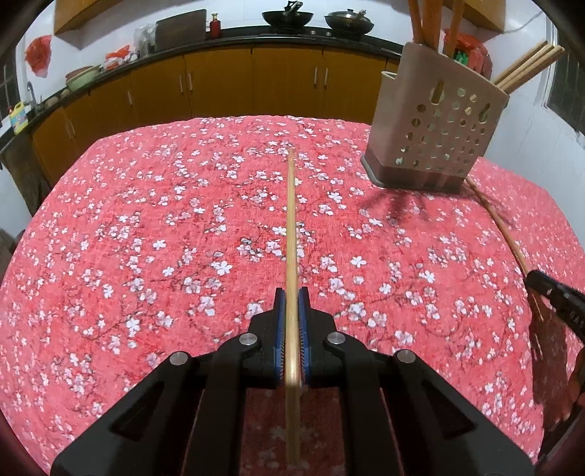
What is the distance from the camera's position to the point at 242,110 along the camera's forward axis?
1144 millimetres

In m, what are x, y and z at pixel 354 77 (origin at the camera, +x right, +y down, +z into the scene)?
(0.355, -0.906, 1.004)

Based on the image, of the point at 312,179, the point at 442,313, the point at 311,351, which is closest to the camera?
the point at 311,351

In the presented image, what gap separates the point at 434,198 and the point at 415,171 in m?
0.039

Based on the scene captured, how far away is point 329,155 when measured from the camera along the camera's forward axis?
23.7cm

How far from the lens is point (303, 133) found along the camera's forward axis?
269 mm

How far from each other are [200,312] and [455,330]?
0.554ft

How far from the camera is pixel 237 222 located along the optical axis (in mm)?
167

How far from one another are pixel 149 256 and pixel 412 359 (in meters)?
0.168

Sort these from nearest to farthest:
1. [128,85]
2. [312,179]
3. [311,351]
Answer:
[311,351] < [312,179] < [128,85]

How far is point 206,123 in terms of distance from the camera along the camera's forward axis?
11.21 inches

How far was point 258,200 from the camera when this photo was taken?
18.4 centimetres

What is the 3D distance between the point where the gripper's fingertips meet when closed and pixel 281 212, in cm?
7.2

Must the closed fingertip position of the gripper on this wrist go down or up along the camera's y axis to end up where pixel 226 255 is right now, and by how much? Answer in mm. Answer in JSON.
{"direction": "up", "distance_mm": 23}

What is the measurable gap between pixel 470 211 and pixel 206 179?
0.289m

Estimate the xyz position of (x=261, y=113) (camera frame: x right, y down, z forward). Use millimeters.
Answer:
(-180, -728, 1173)

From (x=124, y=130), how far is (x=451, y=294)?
1754 millimetres

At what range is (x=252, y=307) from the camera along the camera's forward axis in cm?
12.6

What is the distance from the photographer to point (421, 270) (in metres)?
0.148

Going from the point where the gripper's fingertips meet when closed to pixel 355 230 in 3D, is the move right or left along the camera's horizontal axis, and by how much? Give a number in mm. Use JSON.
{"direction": "right", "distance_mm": 49}

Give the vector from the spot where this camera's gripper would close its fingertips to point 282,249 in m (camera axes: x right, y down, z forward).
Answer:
(-0.006, -0.026, 0.024)

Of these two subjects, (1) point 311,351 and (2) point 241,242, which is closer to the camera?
(1) point 311,351

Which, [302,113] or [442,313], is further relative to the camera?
[302,113]

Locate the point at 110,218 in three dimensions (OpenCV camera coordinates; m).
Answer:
(-0.171, -0.018, 0.162)

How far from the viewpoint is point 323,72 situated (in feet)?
3.248

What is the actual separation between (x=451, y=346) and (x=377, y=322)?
0.198ft

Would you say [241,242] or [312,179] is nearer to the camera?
[241,242]
